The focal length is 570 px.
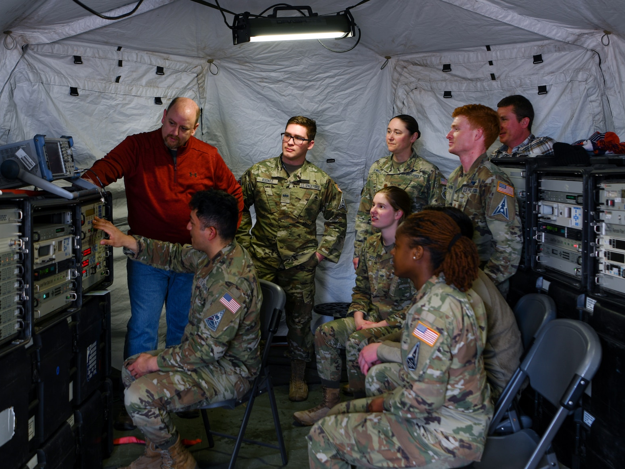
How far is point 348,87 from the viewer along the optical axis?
186 inches

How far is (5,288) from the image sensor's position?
207 cm

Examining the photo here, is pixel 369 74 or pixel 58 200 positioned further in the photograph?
pixel 369 74

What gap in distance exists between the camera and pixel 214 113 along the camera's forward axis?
4695 millimetres

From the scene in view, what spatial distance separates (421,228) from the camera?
2.18 meters

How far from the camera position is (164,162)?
3523 millimetres

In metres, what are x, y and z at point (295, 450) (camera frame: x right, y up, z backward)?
(-0.10, -1.22, -3.25)

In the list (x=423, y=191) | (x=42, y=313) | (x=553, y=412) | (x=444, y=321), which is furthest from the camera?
(x=423, y=191)

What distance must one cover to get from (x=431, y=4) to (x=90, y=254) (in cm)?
274

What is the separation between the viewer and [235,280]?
2.75 meters

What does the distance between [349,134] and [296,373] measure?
6.54 ft

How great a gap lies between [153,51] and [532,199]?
293 cm

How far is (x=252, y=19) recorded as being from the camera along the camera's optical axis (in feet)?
12.8

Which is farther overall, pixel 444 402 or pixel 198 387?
pixel 198 387

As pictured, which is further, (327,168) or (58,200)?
(327,168)

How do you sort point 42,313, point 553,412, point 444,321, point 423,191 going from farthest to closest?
point 423,191, point 553,412, point 42,313, point 444,321

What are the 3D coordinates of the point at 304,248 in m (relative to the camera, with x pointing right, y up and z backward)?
(-0.06, -0.10, -4.23)

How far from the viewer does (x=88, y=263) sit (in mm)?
2890

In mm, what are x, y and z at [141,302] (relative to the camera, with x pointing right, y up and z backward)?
(-1040, -417, -3491)

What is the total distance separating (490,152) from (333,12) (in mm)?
1577

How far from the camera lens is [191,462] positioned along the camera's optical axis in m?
2.79

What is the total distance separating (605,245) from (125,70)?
338cm

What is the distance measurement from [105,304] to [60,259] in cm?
62
